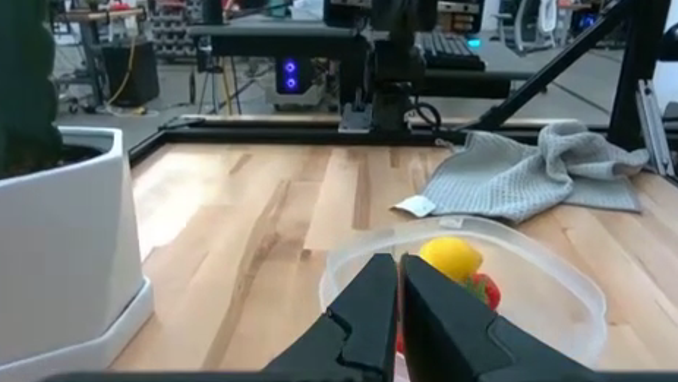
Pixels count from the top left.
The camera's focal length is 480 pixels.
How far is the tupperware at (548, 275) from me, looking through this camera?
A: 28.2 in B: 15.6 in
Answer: B: 15.6 in
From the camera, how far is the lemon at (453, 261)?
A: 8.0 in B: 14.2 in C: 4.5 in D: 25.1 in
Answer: B: 14.2 in
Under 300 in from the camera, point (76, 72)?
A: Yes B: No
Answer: A: Yes
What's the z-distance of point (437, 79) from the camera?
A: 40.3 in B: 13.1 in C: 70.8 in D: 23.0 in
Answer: A: 40.3 in
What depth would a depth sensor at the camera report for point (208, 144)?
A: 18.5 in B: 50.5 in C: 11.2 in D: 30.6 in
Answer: D: 30.6 in
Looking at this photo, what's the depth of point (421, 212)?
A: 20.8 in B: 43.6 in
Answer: A: 20.8 in
